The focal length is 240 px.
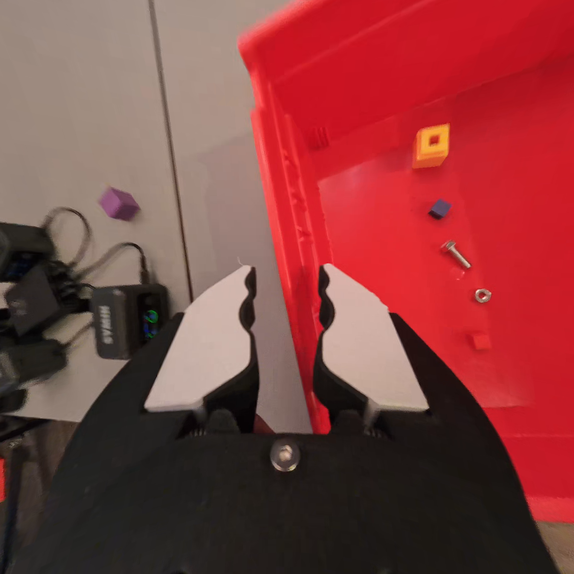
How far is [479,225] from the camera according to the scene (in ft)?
0.596

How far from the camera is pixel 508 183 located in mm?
175

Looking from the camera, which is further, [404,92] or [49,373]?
[49,373]

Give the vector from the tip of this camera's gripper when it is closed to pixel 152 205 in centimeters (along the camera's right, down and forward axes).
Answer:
(-15.9, -8.6, 14.2)

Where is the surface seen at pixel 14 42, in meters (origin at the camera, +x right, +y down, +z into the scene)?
(-0.370, -0.332, 0.327)

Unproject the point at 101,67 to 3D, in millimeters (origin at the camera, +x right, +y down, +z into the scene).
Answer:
(-221, -262, 287)

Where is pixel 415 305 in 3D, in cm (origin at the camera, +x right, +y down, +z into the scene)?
(10.6, 1.5, 19.9)

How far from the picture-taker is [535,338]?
177 millimetres

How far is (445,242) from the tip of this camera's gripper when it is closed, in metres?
0.132

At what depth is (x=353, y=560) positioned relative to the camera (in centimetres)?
3.7

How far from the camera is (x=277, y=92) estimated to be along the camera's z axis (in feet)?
0.492

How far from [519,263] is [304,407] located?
213mm

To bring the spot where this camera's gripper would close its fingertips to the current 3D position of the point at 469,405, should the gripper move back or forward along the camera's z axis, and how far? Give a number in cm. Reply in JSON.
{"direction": "back", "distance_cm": 8.1}

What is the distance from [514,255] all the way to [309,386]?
180 millimetres

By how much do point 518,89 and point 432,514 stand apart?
258mm

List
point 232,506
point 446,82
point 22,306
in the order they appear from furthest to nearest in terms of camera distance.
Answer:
point 22,306 → point 446,82 → point 232,506

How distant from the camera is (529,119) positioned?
16.8 cm

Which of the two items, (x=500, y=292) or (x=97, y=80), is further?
(x=97, y=80)

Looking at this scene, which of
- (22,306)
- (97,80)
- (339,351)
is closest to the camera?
(339,351)

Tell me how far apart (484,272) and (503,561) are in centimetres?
19.5

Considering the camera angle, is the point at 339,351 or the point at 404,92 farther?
the point at 404,92

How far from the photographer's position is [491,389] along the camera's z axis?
0.187 m

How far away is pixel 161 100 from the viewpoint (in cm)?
26.9

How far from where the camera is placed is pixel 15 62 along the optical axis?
329mm

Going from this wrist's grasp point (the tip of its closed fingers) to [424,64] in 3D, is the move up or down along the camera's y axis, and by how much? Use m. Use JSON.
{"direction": "up", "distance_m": 0.129}

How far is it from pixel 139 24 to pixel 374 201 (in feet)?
1.082

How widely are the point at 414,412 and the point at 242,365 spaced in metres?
0.047
